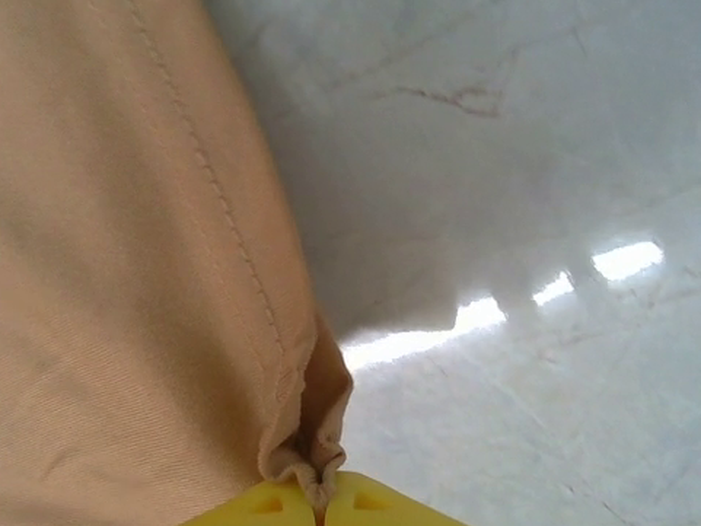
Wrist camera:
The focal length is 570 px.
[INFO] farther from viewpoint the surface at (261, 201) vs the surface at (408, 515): the surface at (261, 201)
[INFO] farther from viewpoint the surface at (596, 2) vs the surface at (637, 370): the surface at (637, 370)
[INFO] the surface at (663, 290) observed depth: 11 cm
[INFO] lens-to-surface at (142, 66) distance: 10 cm
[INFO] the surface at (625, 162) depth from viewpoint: 10 cm
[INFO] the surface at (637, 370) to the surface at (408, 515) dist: 6 cm
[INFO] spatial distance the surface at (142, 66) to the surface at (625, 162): 8 cm
